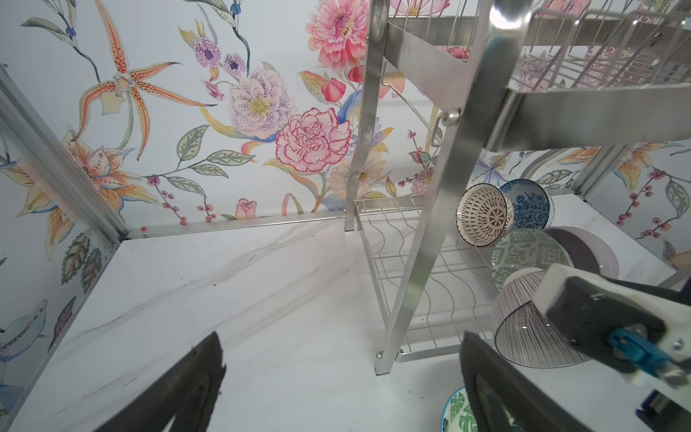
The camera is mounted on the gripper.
Would you need to add to the grey-green bowl @ (531, 254)'s x-coordinate to reach the centre's x?
=> no
If I poke the grey-green bowl @ (531, 254) on its right side, will it slide toward the centre of the photo?
=> yes
